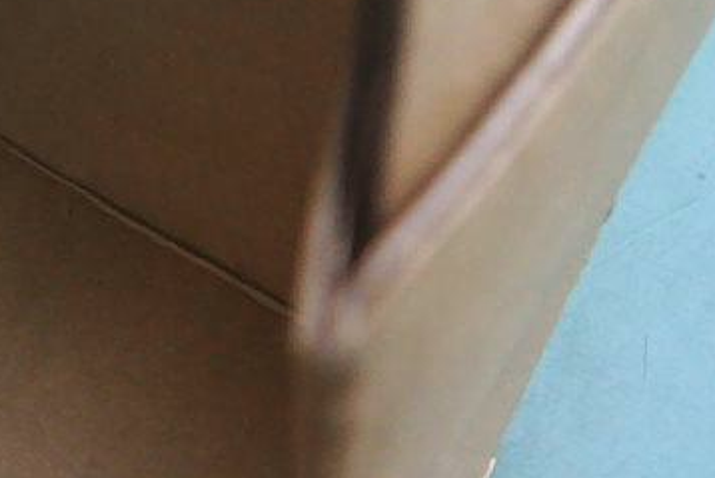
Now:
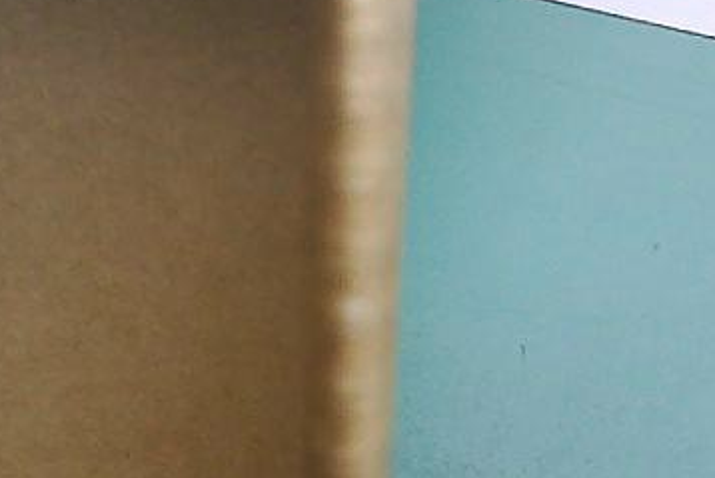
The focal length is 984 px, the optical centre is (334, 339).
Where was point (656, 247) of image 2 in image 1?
out of view
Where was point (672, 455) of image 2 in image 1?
out of view
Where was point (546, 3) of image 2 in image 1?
out of view
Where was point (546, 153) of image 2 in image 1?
out of view
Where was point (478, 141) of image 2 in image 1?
out of view
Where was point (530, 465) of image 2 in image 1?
out of view
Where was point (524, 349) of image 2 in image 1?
out of view
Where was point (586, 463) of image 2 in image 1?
out of view
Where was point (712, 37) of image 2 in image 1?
out of view
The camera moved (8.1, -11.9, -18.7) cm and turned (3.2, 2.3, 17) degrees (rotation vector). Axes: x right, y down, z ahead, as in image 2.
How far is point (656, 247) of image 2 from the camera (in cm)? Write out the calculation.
Match in image 1: out of view, so can't triangulate
Estimated depth ≈ 49.6 cm
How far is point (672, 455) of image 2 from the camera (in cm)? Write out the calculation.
Match in image 1: out of view, so can't triangulate
Estimated depth ≈ 45.0 cm
